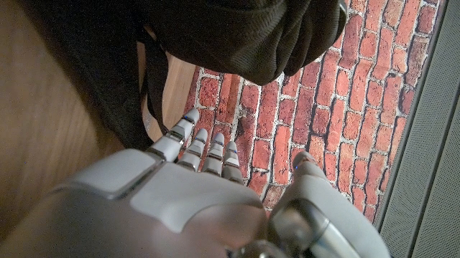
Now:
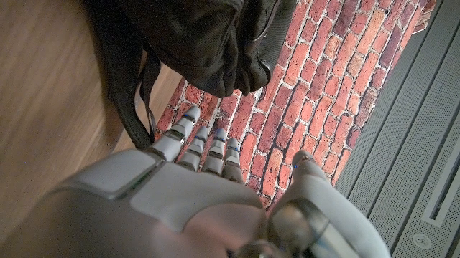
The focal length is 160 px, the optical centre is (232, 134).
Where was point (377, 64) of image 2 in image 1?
[422, 2]
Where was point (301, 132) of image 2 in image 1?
[340, 109]
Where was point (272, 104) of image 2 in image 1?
[300, 86]
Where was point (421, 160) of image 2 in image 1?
out of view
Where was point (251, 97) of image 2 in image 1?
[273, 83]
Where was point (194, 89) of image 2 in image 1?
[208, 91]
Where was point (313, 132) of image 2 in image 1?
[354, 107]
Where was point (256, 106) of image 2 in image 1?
[282, 92]
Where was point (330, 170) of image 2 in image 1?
[385, 147]
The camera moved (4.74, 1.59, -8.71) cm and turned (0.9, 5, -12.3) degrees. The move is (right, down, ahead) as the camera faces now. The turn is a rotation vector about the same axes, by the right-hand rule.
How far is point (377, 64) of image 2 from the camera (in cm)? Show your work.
Match in image 1: (422, 2)
Lens distortion: small, but non-square pixels can throw off triangulation
Depth: about 74.5 cm
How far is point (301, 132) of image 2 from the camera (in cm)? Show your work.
Match in image 1: (340, 109)
Lens distortion: small
Corrected for the turn = (340, 109) rotated by (-0.9, -5, 12.3) degrees = (323, 134)
Parallax in x = 323 - 301 = 22 px
Pixels from centre = 323 - 232 = 91 px
Depth = (focal length * move right - pixels from centre * move ahead) / parallax = (160 * 4.74 - 91 * (-8.71)) / 22 = (758.4 - (-792.61)) / 22 = 1551.01 / 22 = 70.5 cm
